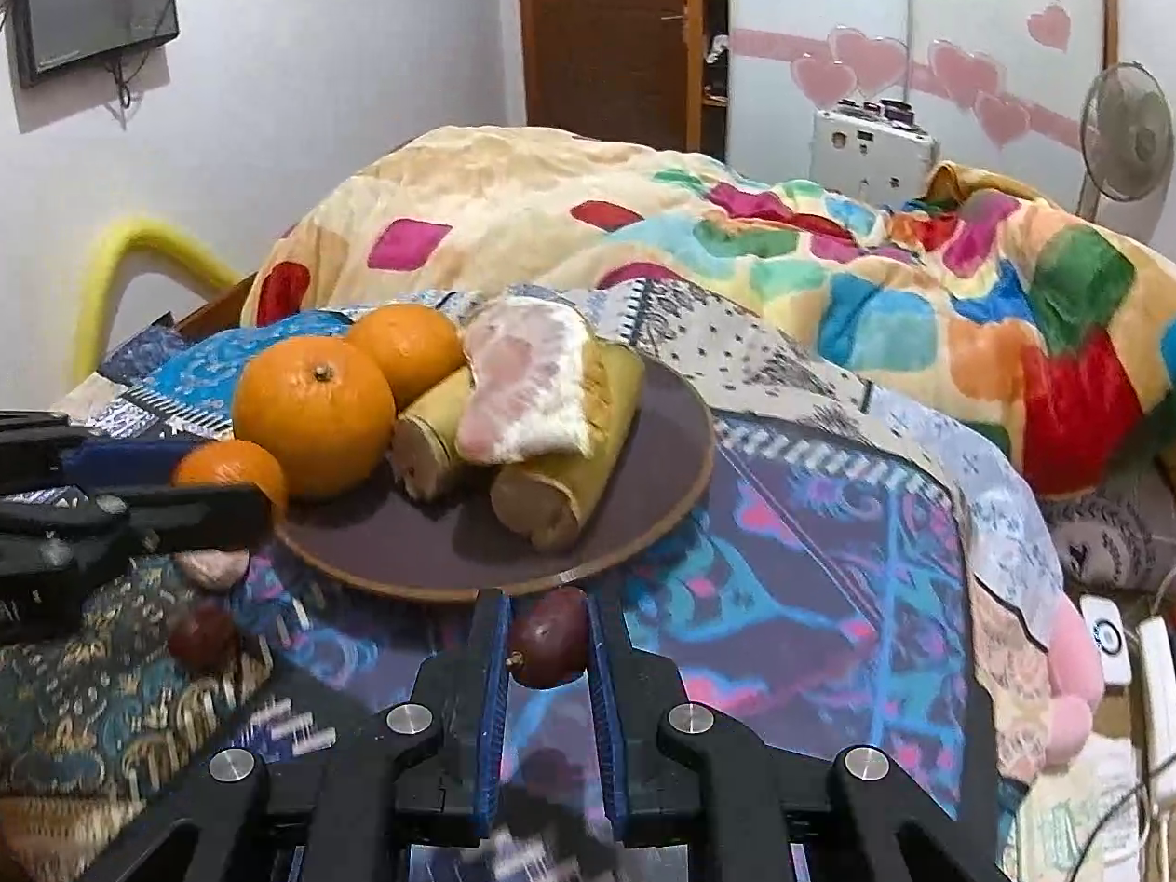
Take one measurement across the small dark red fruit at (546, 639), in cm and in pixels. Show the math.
Actual span ≈ 1.9 cm
Endpoints: (543, 595), (550, 687)
Span in the image = √((550 − 543)² + (687 − 595)²) = 92 px
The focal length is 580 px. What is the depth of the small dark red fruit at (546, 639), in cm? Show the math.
Depth = focal length × actual span ÷ span in the image = 580 × 1.9 ÷ 92 = 12.0 cm
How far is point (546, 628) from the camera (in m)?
0.114
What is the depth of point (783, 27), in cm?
135.3
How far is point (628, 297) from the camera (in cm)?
43.9
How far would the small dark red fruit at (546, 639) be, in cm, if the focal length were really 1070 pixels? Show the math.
Depth = focal length × actual span ÷ span in the image = 1070 × 1.9 ÷ 92 = 22.1 cm
